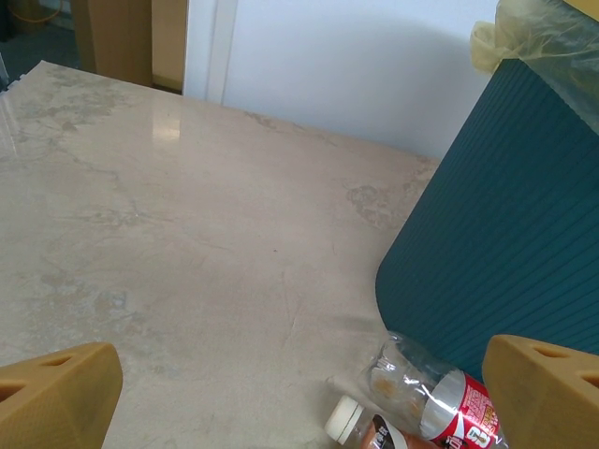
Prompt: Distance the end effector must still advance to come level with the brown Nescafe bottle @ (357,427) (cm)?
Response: 10.6 cm

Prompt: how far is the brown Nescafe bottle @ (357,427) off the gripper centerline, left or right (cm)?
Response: 4.4 cm to the right

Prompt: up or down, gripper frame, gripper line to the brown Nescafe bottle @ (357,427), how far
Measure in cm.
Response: 18.4 cm down

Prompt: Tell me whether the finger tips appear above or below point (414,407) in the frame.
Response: above

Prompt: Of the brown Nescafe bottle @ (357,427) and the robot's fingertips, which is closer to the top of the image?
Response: the robot's fingertips

